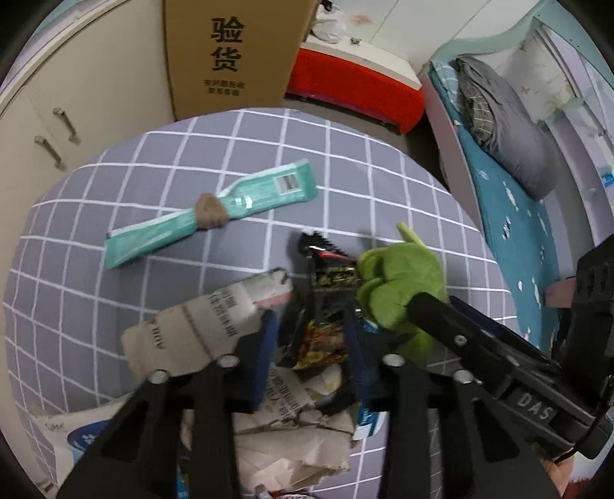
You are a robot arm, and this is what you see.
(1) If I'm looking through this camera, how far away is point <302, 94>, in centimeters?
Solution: 100.9 centimeters.
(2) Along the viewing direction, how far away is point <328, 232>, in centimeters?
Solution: 16.0 centimeters.
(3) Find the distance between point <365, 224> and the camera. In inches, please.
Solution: 6.7 inches.
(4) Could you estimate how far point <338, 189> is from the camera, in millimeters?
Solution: 171 millimeters.
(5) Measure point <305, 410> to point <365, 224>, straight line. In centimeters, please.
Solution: 13.2 centimeters.
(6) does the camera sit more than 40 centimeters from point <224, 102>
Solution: Yes.
